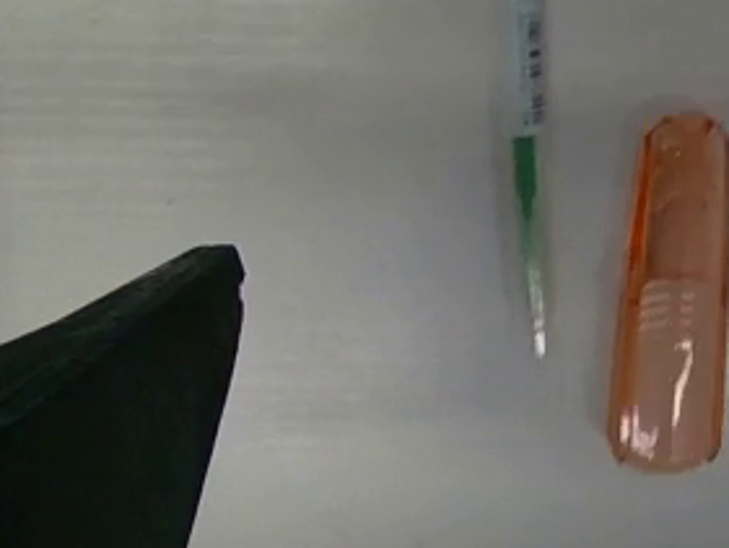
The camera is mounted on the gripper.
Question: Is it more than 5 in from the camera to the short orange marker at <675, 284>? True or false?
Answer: True.

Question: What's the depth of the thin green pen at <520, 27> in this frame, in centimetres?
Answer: 22 cm.

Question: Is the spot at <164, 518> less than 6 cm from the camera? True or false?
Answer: False.

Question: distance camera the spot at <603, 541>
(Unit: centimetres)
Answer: 26 cm.

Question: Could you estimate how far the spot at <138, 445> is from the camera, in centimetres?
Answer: 12 cm.

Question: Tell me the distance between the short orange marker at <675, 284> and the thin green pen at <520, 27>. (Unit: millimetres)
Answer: 68 mm.

